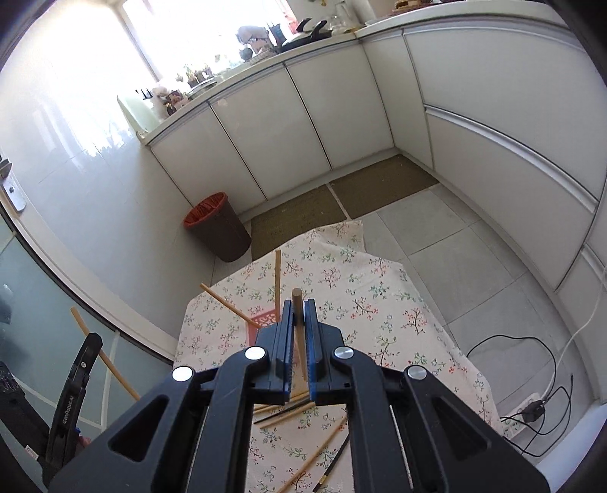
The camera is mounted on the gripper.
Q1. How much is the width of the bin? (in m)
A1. 0.225m

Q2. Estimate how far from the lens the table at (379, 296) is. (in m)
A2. Close to 0.442m.

